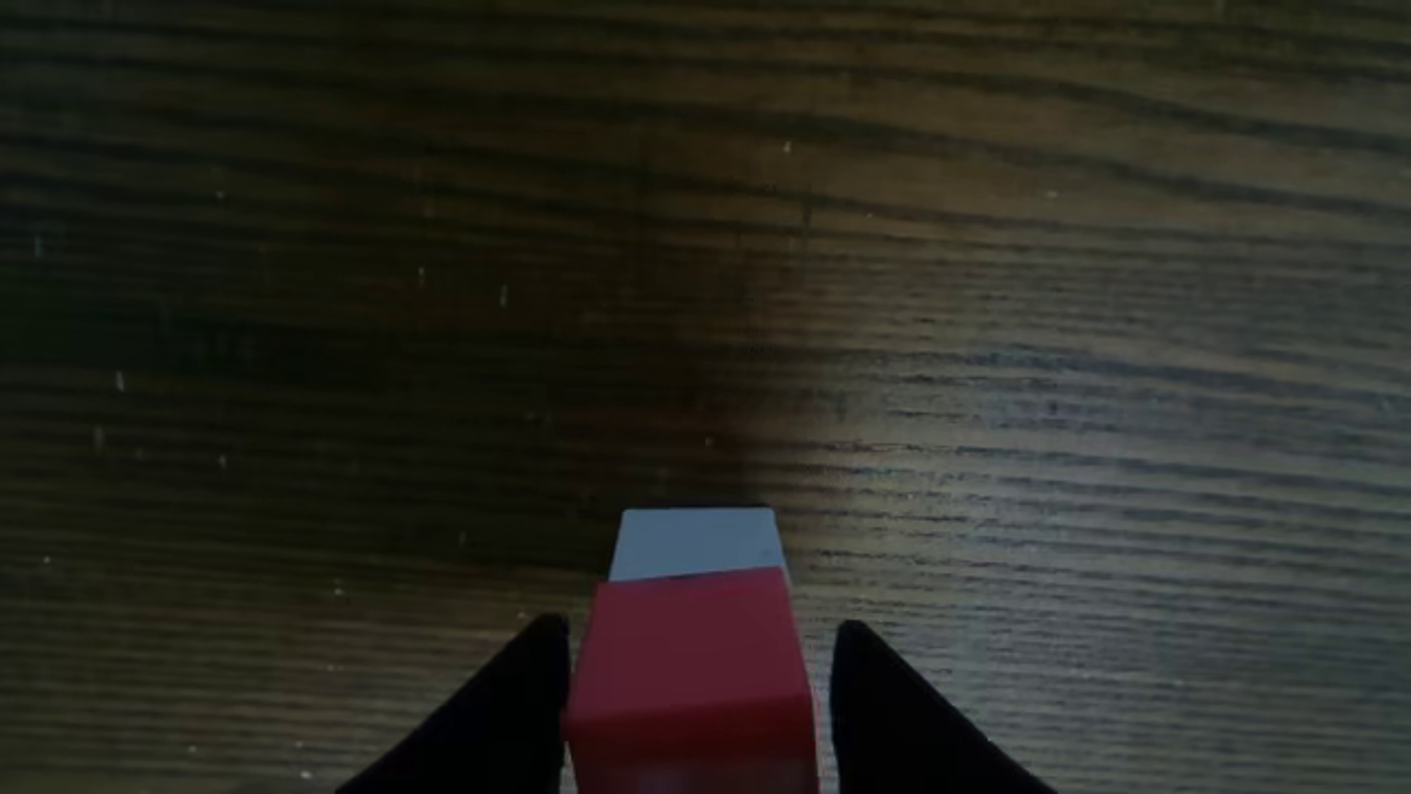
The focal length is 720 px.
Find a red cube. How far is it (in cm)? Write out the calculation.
Pixel: (688, 720)
Edges: (572, 692), (807, 679)
Size in the image = sqrt((807 - 572)^2 + (692 - 679)^2) = 235 px
Actual size ≈ 2.5 cm
Distance from the camera = focal length * actual size / size in the image = 720 * 2.5 / 235 = 7.7 cm
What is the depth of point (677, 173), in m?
0.109
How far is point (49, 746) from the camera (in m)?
0.134
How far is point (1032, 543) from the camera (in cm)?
12.5
